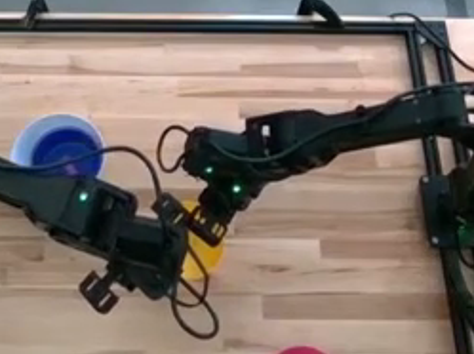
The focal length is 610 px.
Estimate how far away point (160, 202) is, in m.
0.831
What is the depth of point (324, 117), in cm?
74.1
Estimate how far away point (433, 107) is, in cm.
68.3
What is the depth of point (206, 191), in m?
0.903
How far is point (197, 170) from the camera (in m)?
0.843
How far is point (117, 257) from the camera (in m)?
0.755
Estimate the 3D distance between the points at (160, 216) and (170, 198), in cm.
2.7
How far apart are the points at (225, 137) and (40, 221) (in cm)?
25.0
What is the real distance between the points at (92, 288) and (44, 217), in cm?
19.8
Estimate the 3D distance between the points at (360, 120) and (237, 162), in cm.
16.3
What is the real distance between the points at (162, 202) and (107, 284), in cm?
13.1
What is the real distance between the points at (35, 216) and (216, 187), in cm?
29.6
